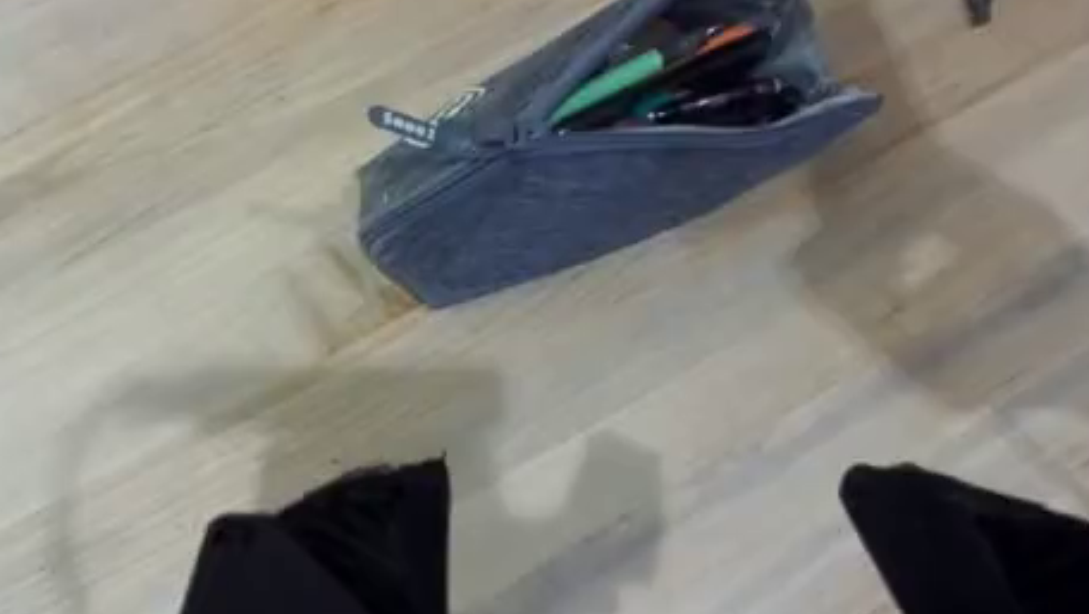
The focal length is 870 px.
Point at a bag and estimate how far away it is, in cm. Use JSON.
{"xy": [507, 197], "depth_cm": 35.3}
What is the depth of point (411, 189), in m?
0.350
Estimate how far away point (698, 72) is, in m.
0.402
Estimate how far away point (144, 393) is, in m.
0.395
